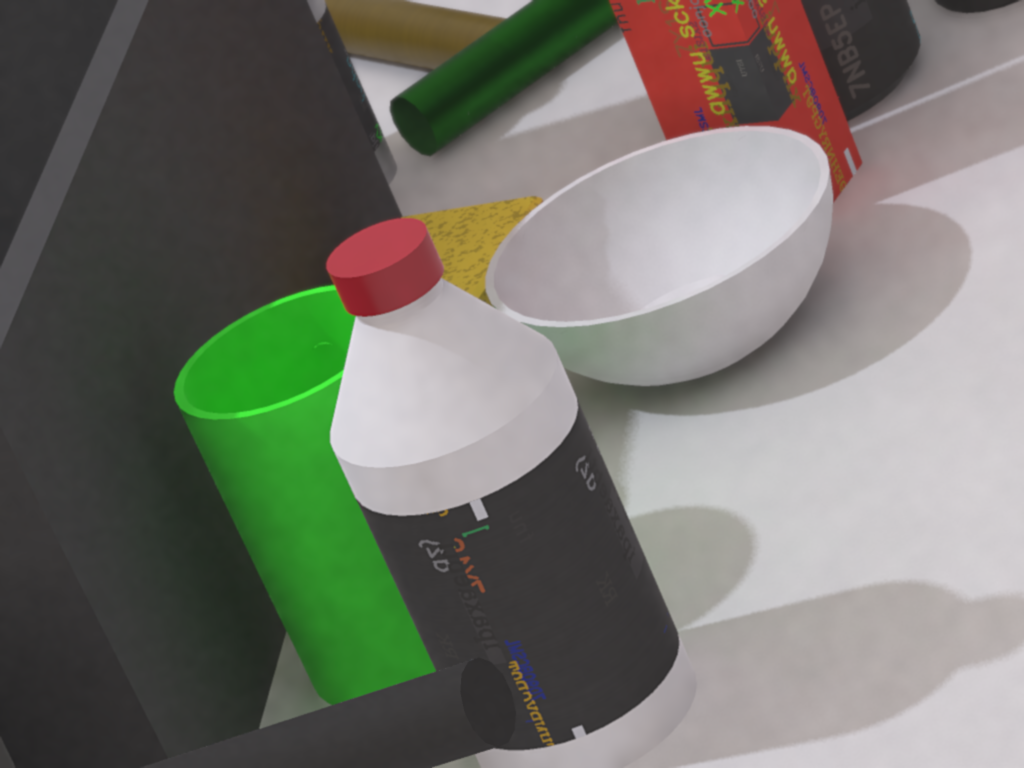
The bottle seen at (x=499, y=510) is how far from the camera? Answer in meters. Answer in JSON.
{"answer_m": 1.19}

More than 3 metres between the camera and the bowl seen at (x=670, y=251)? Answer in JSON.
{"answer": false}

Find the depth of the point at (x=205, y=238). Answer in meters. Answer in JSON.
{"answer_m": 1.40}

